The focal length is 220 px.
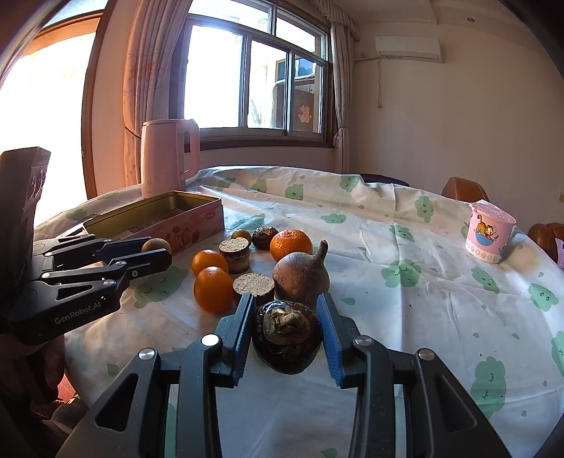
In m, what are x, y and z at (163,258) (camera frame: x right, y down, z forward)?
(-0.097, 0.012, 0.153)

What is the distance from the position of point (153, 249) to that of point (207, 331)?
82 mm

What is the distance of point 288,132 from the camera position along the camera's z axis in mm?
1816

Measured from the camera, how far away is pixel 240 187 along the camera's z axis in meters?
0.503

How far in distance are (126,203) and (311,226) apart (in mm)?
501

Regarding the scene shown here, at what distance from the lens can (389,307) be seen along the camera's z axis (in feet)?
0.567

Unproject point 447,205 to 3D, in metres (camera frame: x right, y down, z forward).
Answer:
(0.348, -0.080, 0.361)

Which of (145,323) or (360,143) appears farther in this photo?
(360,143)

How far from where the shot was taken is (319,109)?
6.734 feet

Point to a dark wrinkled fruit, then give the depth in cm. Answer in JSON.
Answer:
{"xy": [286, 335], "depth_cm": 9.3}

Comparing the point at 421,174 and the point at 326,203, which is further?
the point at 421,174

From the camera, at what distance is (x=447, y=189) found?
1.256 m

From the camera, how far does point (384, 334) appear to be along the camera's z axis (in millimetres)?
147

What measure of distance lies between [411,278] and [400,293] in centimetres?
4.1

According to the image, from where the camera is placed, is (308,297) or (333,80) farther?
(333,80)

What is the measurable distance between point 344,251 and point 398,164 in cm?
238.1

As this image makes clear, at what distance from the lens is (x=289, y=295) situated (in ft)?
0.530

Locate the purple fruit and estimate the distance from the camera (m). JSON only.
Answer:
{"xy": [300, 278], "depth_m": 0.161}

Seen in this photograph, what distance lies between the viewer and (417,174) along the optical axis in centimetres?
199.3
